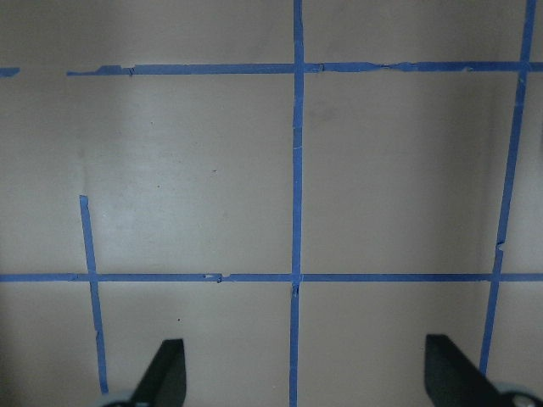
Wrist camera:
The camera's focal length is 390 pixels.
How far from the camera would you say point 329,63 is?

0.417 metres

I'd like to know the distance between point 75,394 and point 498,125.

0.613 metres

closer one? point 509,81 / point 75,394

point 509,81

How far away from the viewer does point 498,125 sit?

0.428 metres

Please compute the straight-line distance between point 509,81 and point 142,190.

0.418 metres

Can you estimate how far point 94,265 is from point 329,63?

0.358 metres

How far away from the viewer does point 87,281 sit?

0.478 metres

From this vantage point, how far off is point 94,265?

0.473 metres

